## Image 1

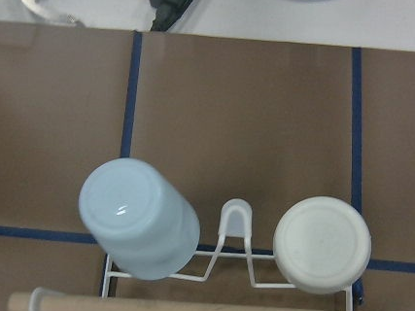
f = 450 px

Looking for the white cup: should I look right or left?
left
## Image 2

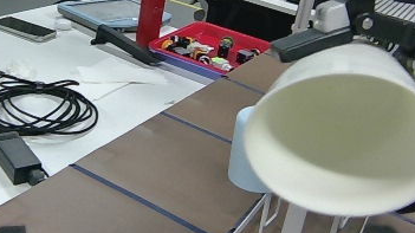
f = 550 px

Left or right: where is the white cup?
right
